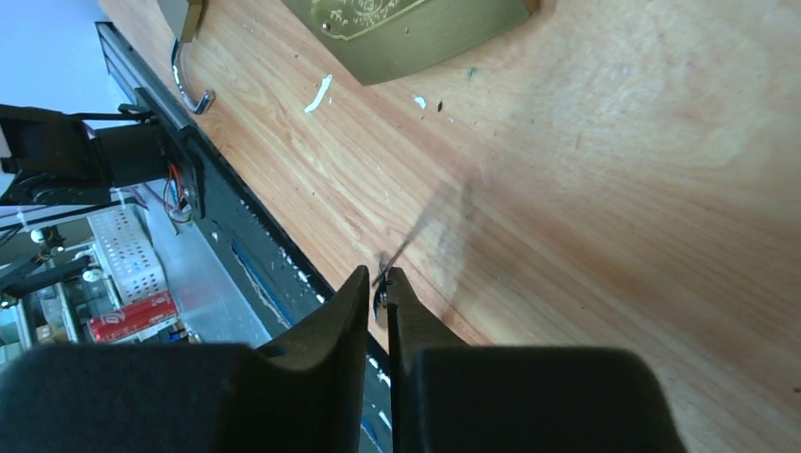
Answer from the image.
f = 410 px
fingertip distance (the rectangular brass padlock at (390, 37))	0.09 meters
